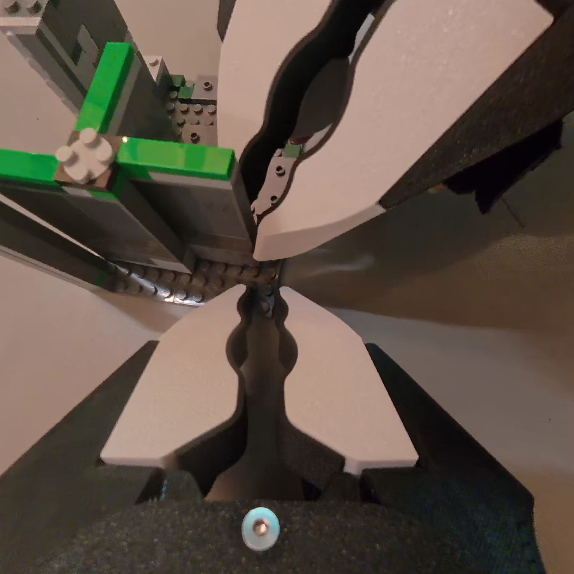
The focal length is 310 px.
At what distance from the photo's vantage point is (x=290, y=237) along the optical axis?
10.5 centimetres

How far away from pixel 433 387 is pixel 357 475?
0.087m

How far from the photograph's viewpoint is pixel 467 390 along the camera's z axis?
132mm

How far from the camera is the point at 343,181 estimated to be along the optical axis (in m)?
0.088

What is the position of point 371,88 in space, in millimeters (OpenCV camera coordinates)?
(19, -45, 77)

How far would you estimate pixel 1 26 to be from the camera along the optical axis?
0.104m

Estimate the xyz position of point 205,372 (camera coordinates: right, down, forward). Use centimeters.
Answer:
(-2.2, 2.3, 8.0)

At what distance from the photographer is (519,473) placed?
0.121 m

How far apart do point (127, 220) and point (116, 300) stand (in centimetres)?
6.9

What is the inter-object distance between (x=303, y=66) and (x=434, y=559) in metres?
0.112

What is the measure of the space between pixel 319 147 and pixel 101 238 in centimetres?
9.0

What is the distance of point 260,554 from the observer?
4.3cm

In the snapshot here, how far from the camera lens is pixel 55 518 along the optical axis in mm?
47

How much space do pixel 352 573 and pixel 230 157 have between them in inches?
3.49

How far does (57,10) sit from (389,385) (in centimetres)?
16.1

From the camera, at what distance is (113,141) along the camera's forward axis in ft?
0.286

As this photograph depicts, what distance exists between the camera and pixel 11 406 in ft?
0.457

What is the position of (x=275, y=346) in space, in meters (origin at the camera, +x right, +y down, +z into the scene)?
(-0.006, 0.028, 0.142)
